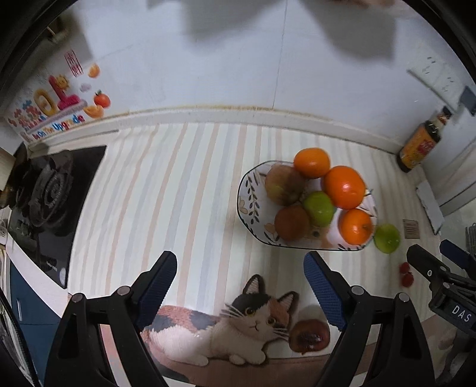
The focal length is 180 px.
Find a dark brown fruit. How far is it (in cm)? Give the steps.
Position in the image: (285, 183)
Edge pixels: (274, 202), (293, 167)
Size in the image = √((293 - 274)² + (202 - 167)²) = 40 px
True size ≈ 6.1 cm
Distance = focal length · true size / size in the image = 180 · 6.1 / 40 = 27.4 cm
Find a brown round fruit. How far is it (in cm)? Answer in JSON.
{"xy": [291, 221], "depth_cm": 24.5}
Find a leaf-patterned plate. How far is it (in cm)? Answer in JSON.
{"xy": [256, 211], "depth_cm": 30.3}
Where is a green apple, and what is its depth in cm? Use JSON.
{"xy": [318, 204], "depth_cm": 25.8}
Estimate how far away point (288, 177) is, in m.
0.26
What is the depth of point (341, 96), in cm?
28.5
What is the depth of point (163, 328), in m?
0.23
